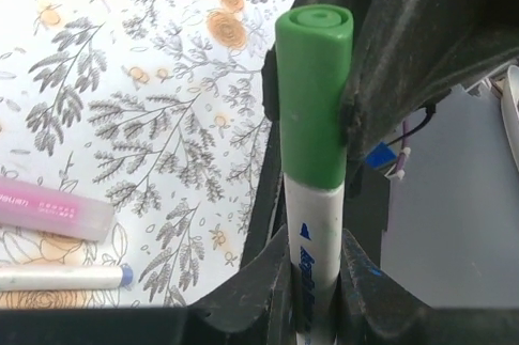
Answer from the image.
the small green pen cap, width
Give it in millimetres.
10
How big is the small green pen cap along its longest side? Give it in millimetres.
32
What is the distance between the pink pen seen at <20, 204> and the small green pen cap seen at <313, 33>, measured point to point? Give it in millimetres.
216
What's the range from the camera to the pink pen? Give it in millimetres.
212
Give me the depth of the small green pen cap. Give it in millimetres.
62
